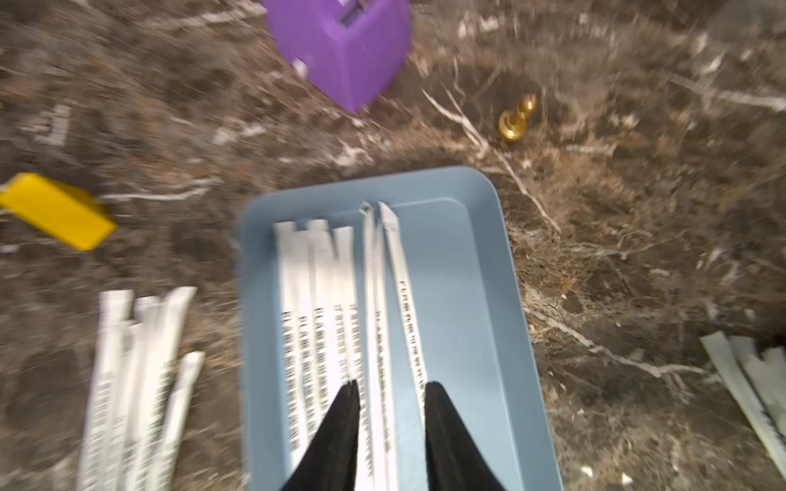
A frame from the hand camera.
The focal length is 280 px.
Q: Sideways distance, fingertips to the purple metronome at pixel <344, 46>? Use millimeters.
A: 29 millimeters to the left, approximately.
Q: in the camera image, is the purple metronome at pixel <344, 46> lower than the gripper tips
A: No.
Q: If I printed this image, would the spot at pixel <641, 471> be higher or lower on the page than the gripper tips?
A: The spot at pixel <641, 471> is lower in the image.
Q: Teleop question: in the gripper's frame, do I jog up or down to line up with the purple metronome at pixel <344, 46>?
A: Shift up.
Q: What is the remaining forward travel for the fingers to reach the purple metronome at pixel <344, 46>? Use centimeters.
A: Around 17.2 centimeters forward.
